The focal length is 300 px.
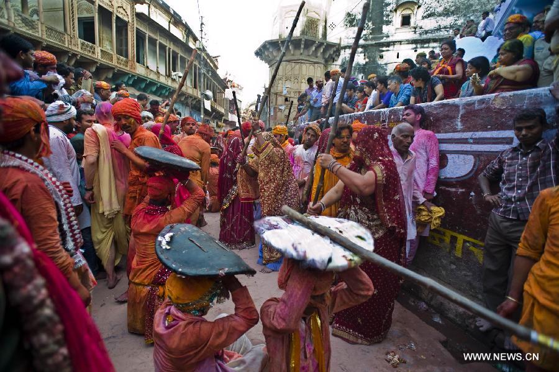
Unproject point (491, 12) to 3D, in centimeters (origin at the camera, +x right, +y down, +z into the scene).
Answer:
(1246, -1018, 1750)

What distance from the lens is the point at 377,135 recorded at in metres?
2.85

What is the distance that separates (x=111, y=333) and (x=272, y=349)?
2310 mm

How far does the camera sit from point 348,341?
128 inches

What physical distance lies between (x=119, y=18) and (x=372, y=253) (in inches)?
827

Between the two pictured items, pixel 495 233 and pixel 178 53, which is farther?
pixel 178 53

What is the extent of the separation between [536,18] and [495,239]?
18.8ft

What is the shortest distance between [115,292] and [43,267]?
12.0 feet

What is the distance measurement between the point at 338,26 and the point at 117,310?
92.6ft

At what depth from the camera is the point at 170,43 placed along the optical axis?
75.6 ft

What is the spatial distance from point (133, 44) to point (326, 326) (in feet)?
68.8

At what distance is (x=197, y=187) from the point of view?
303 centimetres

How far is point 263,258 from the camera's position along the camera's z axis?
510 cm

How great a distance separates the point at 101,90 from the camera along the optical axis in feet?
31.3

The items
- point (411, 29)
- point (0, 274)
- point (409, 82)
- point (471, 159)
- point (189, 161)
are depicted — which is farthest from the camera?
point (411, 29)

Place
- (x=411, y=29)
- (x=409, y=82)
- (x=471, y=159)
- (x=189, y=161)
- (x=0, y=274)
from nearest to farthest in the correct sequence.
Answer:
(x=0, y=274) → (x=189, y=161) → (x=471, y=159) → (x=409, y=82) → (x=411, y=29)

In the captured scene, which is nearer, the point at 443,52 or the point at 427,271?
the point at 427,271

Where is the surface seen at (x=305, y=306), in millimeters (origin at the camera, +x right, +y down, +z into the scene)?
(149, 681, 1684)

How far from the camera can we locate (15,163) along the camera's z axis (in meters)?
1.57

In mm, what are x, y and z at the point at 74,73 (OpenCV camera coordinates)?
(-5450, -2994, 7934)

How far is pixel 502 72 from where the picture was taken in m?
3.70

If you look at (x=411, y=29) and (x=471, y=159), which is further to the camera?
(x=411, y=29)

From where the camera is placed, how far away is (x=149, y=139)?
3875 mm
